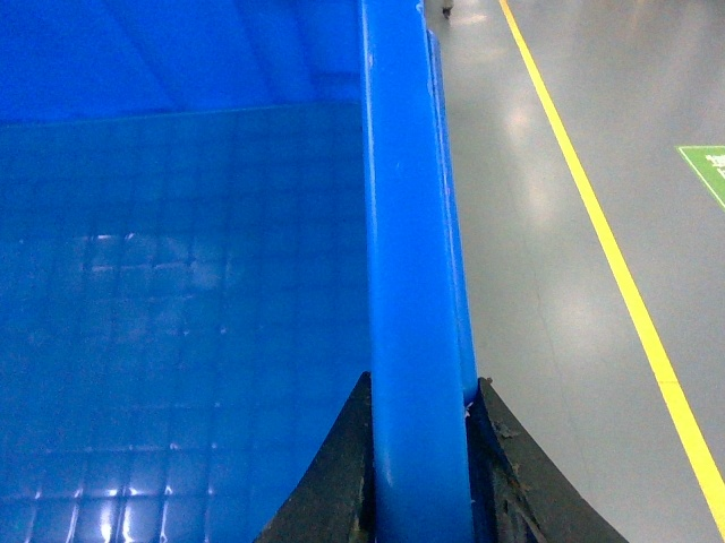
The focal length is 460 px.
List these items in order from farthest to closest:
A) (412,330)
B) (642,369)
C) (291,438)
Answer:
(642,369) > (291,438) > (412,330)

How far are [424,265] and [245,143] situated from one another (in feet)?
0.79

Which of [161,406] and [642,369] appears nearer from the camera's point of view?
[161,406]

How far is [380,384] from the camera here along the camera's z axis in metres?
0.07

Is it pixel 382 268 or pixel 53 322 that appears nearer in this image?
pixel 382 268

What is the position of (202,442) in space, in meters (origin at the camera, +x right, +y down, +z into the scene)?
(-0.085, 0.082, 0.228)

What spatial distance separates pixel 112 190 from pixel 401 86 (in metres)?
0.25

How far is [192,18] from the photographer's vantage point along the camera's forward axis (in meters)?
0.23

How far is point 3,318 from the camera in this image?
232 millimetres

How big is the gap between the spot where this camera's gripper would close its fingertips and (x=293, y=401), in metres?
0.14

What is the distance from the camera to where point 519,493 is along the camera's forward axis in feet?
0.22

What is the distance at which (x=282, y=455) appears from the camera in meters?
0.22

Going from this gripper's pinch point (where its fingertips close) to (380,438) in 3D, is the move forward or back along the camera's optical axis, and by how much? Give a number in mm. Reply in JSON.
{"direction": "back", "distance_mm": 29}

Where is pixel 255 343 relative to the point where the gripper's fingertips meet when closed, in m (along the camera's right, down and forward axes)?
(-0.070, 0.010, 0.139)

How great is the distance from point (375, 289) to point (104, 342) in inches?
8.89

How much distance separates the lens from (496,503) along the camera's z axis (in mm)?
77

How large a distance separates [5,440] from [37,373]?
0.05 metres

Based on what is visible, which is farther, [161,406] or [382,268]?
[161,406]

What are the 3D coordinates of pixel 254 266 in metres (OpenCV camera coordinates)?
(-0.066, -0.008, 0.259)

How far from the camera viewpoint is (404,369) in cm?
7.6

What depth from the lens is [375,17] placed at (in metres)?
0.10

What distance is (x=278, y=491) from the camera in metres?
0.20

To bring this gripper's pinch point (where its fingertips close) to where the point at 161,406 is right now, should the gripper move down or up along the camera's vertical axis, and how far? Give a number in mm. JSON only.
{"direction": "down", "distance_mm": 43}

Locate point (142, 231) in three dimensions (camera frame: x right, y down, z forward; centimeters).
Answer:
(-13.8, -3.0, 27.3)

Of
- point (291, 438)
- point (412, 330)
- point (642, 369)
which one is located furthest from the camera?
point (642, 369)

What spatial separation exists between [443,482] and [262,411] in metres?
0.17

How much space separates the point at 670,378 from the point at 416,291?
1.43 metres
